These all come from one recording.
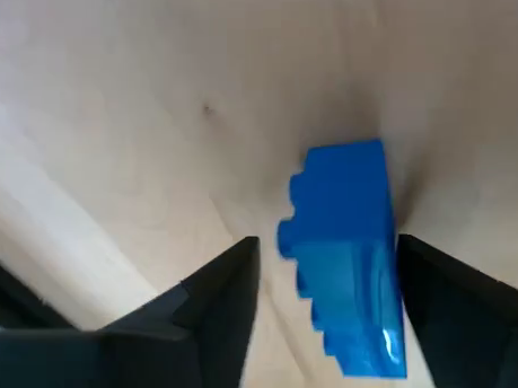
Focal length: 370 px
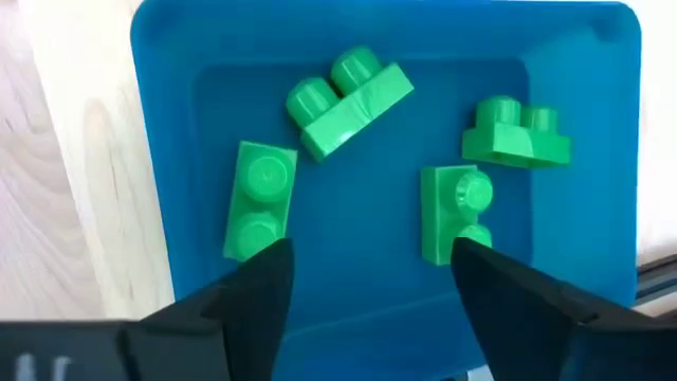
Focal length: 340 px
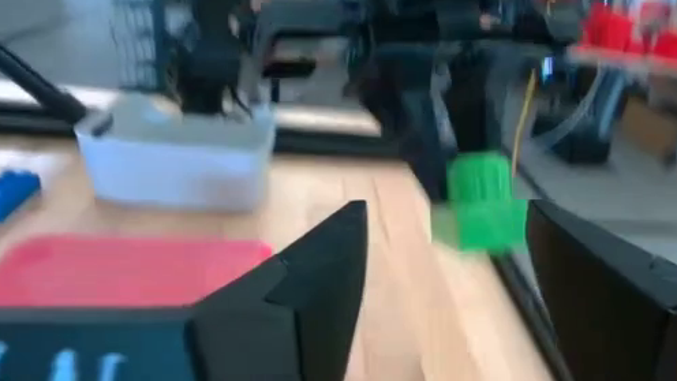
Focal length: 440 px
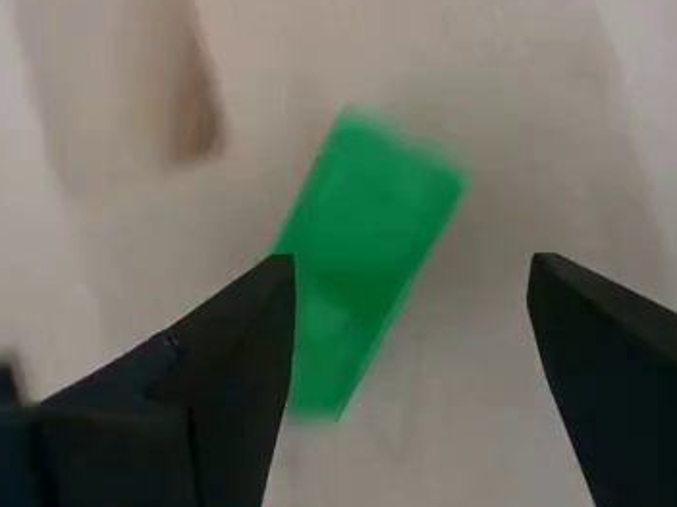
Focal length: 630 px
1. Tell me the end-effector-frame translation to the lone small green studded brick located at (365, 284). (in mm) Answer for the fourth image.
8 millimetres left; 11 millimetres down; 17 millimetres forward
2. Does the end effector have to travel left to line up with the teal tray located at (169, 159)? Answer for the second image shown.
Yep
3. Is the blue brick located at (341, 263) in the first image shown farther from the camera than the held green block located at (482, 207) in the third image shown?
Nope
